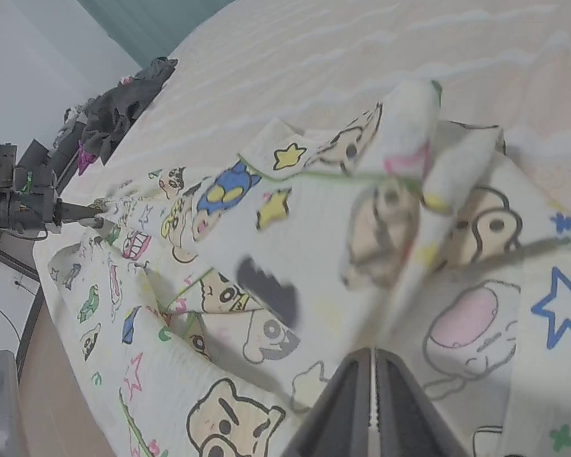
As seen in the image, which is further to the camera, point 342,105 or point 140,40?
point 140,40

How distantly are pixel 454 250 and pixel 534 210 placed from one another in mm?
30

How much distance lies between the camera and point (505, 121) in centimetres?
11.0

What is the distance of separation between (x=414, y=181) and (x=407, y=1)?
10.97 inches

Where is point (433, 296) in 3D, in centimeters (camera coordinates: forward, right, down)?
(9.8, 5.4, 2.7)

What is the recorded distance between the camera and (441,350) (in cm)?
9.2

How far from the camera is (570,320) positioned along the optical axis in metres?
0.061

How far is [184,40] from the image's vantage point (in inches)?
55.64

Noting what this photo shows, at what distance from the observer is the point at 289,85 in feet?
0.899

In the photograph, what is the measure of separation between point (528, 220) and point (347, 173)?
67 millimetres

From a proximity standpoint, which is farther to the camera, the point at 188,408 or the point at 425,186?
the point at 188,408

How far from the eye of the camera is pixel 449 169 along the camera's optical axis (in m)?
0.088

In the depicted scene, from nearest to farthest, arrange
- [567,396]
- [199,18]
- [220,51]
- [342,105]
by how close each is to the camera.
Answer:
[567,396], [342,105], [220,51], [199,18]

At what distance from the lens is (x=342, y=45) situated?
0.848ft

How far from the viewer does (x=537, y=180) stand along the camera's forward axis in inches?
3.60

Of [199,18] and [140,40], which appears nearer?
[199,18]

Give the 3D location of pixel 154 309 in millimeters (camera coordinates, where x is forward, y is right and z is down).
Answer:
(180, -84, 50)

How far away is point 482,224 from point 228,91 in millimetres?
384

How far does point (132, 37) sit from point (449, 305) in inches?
113.54

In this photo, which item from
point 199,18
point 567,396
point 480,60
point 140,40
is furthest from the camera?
point 140,40

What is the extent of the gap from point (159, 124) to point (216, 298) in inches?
18.72

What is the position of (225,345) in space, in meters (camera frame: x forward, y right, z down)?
(0.160, -0.035, 0.064)

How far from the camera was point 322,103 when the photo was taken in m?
0.217
